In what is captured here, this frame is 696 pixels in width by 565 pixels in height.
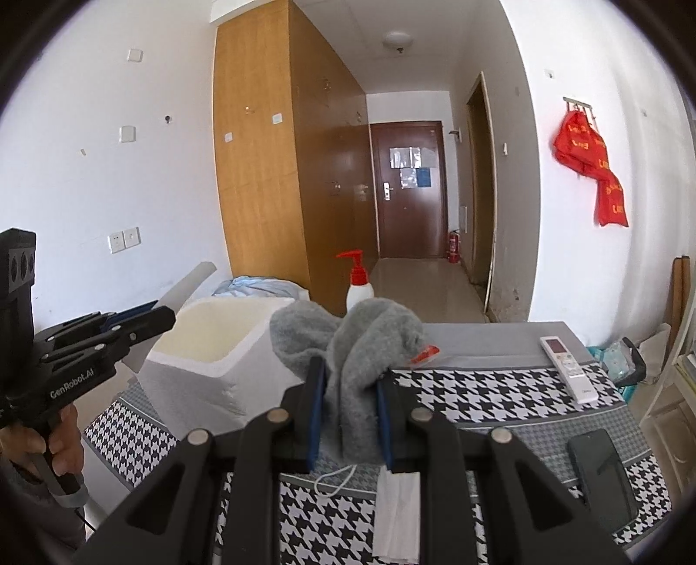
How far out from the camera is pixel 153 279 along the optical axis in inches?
42.52

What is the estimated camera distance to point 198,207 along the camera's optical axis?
1342 mm

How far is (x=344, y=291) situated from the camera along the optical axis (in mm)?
2272

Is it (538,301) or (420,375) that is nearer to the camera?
(420,375)

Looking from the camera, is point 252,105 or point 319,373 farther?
point 252,105

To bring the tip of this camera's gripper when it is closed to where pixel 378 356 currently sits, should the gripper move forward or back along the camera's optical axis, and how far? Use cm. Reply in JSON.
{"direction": "back", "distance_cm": 2.6}

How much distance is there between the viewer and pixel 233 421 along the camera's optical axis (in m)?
0.219

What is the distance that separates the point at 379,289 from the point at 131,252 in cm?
233.3

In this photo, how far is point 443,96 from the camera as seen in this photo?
2811 mm

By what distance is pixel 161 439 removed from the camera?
11.50 inches

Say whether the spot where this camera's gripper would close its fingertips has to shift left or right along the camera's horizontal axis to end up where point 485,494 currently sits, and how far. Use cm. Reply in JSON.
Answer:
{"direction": "right", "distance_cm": 3.8}

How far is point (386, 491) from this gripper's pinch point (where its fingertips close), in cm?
20.3

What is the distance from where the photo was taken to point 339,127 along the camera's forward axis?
78.31 inches

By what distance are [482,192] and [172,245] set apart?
2641 millimetres

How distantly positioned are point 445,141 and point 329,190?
2.390m

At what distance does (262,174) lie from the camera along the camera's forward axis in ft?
4.536

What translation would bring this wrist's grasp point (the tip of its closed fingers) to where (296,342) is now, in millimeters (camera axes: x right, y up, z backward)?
(-27, 13, -1)

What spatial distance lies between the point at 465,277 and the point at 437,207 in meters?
1.181

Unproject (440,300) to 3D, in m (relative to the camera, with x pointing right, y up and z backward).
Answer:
(0.872, -0.043, -2.438)

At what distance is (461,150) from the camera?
2.715m

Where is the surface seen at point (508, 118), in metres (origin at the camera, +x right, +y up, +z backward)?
(0.985, 1.091, -1.141)

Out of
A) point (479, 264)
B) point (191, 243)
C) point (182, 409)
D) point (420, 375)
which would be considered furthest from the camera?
point (479, 264)

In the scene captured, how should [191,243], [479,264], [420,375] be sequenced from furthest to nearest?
[479,264], [191,243], [420,375]

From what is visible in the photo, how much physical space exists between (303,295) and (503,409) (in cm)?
134.2

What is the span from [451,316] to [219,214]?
1938 millimetres

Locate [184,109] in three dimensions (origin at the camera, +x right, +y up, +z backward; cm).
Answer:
(-96.3, 109.7, -104.9)

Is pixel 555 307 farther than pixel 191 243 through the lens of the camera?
No
